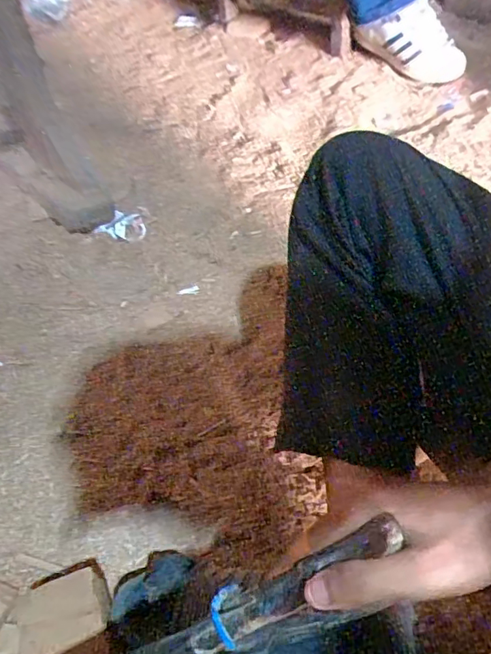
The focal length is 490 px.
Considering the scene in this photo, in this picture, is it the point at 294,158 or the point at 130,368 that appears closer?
the point at 130,368

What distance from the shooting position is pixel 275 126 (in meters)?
1.14

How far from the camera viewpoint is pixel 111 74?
4.333ft

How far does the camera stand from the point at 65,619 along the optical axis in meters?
0.40

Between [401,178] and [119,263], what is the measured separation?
1.697 ft

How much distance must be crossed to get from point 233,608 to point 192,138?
1.01m

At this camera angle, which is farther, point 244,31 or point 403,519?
point 244,31

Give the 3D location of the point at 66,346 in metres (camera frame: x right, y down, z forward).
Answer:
(-0.253, 0.028, 0.697)

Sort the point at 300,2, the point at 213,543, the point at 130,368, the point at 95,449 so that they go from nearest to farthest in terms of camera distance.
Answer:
1. the point at 213,543
2. the point at 95,449
3. the point at 130,368
4. the point at 300,2

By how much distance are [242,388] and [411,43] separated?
3.119 feet

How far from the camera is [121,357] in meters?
0.69

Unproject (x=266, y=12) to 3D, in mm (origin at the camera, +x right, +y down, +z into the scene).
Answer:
(57, -869, 1364)

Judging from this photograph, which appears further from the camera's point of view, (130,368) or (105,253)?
(105,253)

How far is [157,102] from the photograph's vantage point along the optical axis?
3.949ft

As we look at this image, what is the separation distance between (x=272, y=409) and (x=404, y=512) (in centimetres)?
35.9

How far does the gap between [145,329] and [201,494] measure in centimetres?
26.1

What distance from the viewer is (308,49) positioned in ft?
4.19

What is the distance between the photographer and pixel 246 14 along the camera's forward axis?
1.36 meters

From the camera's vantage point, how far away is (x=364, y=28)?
111.4 cm

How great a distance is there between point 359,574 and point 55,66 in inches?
55.94

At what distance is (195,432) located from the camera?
0.61m

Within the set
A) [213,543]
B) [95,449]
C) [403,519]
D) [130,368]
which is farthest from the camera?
[130,368]

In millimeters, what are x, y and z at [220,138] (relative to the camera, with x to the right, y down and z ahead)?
(-56, -419, 1099)
